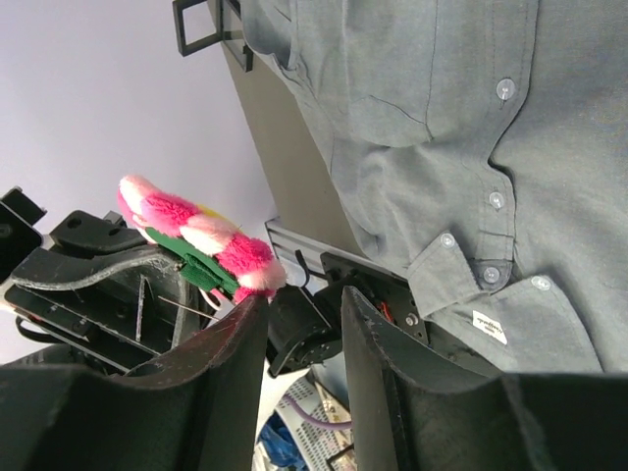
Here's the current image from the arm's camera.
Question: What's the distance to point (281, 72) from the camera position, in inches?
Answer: About 14.6 in.

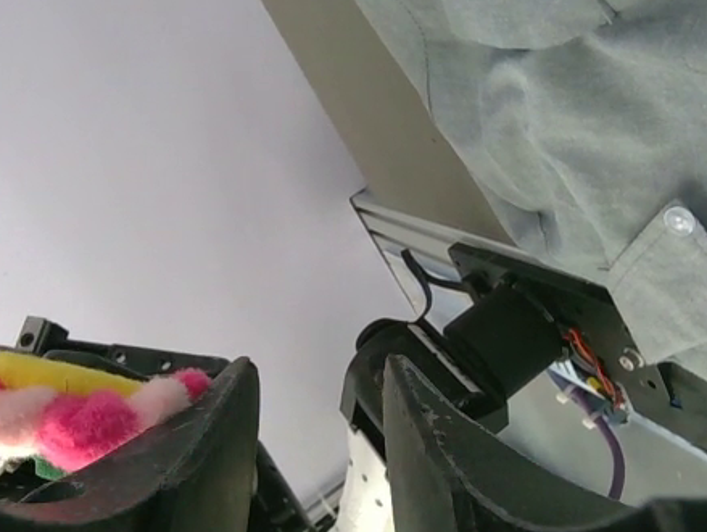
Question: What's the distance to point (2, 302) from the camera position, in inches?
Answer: About 22.9 in.

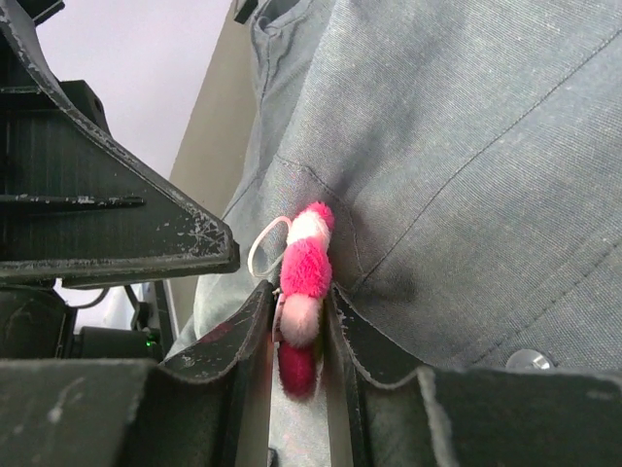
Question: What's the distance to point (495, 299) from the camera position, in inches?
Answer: About 3.9 in.

